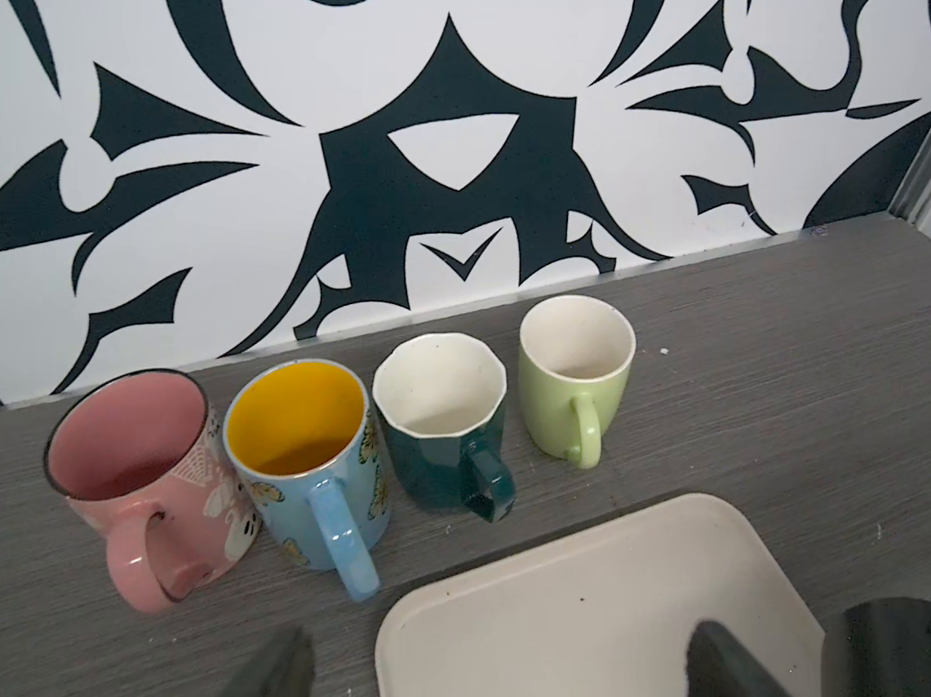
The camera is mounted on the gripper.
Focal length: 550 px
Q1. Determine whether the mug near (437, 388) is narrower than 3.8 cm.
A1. Nope.

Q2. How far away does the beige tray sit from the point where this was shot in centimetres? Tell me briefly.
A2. Maybe 34.4 cm.

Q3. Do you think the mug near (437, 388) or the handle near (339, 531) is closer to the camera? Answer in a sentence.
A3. It's the handle.

